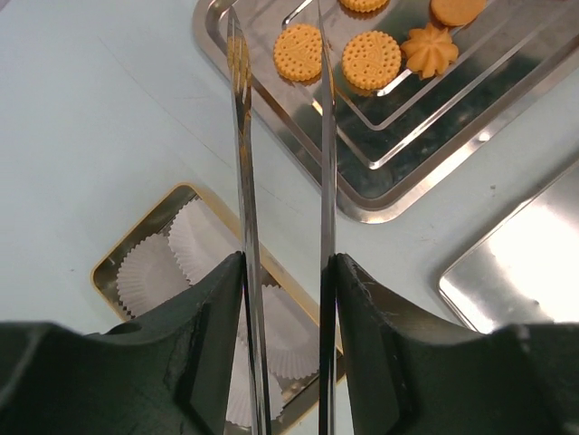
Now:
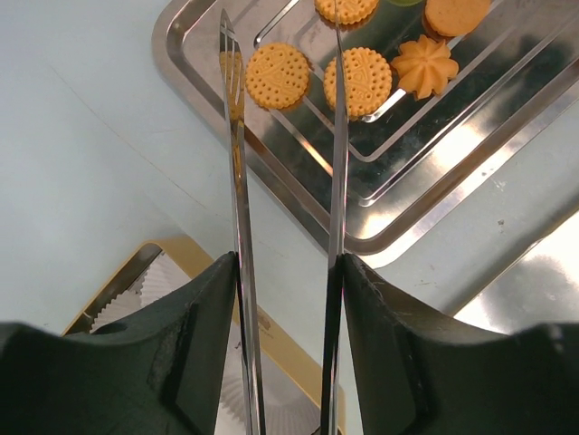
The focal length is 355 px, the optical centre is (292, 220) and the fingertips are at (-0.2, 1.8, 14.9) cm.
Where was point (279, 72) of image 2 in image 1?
[303, 48]
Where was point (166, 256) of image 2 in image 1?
[194, 202]
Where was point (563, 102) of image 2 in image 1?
[547, 84]
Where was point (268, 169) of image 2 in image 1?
[290, 134]
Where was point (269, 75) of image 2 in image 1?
[294, 51]
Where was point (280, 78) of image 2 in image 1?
[304, 53]
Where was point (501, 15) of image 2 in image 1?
[496, 11]
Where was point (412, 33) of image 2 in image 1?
[420, 22]
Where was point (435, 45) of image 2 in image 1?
[439, 32]
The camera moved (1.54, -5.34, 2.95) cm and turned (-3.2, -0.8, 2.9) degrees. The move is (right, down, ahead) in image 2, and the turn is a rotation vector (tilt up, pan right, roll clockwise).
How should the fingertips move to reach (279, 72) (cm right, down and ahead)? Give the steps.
Same point in image 1: (303, 48)
Lens distortion: small
Without the rotation = (303, 48) rotated by (3.2, 0.8, -2.9) degrees = (299, 22)
Parallax in y = 22 − 72 = -50 px
Pixels from centre = 22 − 220 = -198 px
Depth = (focal length × move down − pixels from centre × move ahead) / parallax = (355 × (-5.34) − (-198) × 2.95) / (-50) = (-1895.7 − (-584.1)) / (-50) = -1311.6 / (-50) = 26.2 cm
Right of the camera = (x − centre x) × depth / focal length = (279 − 292) × 26.2 / 355 = -1.0 cm
Down from the camera = (y − centre y) × depth / focal length = (72 − 220) × 26.2 / 355 = -10.9 cm
Offset = (right, down, depth) − fingertips = (-1.0, -10.9, 26.2) − (-0.2, 1.8, 14.9) = (-0.8, -12.7, 11.3) cm
Is that point where the fingertips would close? no
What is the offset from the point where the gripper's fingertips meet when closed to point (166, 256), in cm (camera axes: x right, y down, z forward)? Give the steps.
Same point in image 1: (194, 202)
Lens distortion: small
Without the rotation = (194, 202) rotated by (3.2, 0.8, -2.9) degrees = (198, 187)
Parallax in y = 187 − 256 = -69 px
Pixels from centre = 187 − 220 = -33 px
Depth = (focal length × move down − pixels from centre × move ahead) / parallax = (355 × (-5.34) − (-33) × 2.95) / (-69) = (-1895.7 − (-97.35)) / (-69) = -1798.35 / (-69) = 26.1 cm
Right of the camera = (x − centre x) × depth / focal length = (166 − 292) × 26.1 / 355 = -9.3 cm
Down from the camera = (y − centre y) × depth / focal length = (256 − 220) × 26.1 / 355 = 2.6 cm
Offset = (right, down, depth) − fingertips = (-9.3, 2.6, 26.1) − (-0.2, 1.8, 14.9) = (-9.1, 0.8, 11.2) cm
Is that point where the fingertips would close? no
